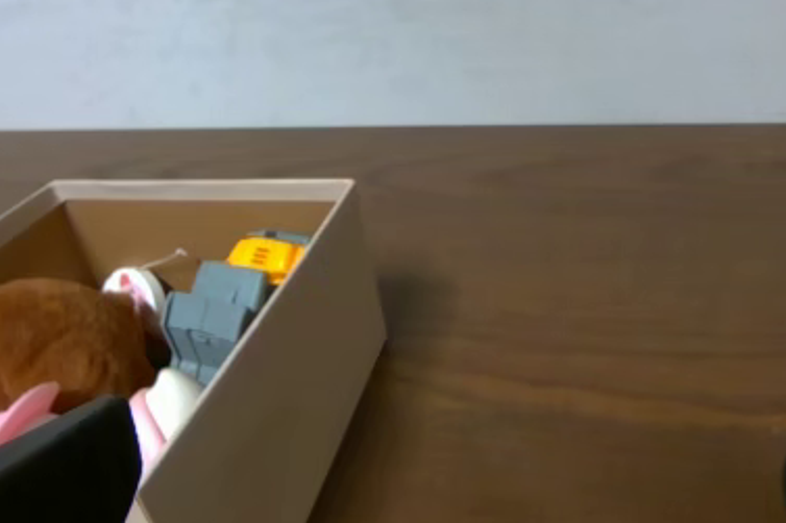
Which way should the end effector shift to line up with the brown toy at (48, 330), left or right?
The brown toy at (48, 330)? left.
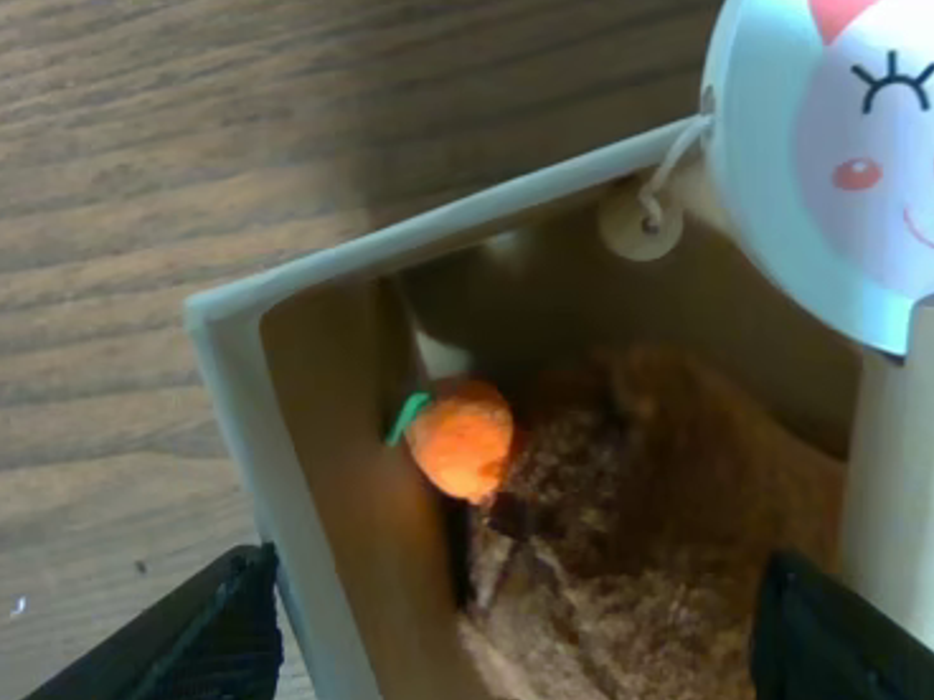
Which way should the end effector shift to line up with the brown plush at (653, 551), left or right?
The brown plush at (653, 551)? right.
